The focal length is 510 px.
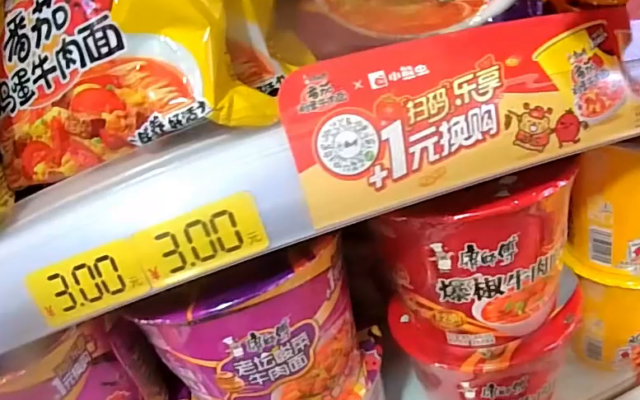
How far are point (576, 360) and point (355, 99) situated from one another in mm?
311

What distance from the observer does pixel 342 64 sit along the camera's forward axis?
0.619 feet

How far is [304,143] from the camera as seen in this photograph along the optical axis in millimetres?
187

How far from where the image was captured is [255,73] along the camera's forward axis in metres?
0.226

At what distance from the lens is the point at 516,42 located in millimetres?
193

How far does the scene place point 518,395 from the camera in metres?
0.289

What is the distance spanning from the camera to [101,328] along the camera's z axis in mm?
257

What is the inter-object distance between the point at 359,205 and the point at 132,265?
91 millimetres

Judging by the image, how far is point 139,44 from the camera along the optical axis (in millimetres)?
188

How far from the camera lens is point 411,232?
0.825ft

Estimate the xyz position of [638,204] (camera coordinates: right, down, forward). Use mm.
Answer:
(197, -3, 271)

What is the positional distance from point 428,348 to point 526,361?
6.4cm

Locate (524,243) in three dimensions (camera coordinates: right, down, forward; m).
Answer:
(0.104, 0.021, 0.243)

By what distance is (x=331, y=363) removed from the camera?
26.3cm

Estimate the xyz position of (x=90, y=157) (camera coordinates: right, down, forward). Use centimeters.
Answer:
(-10.2, -2.1, 20.8)
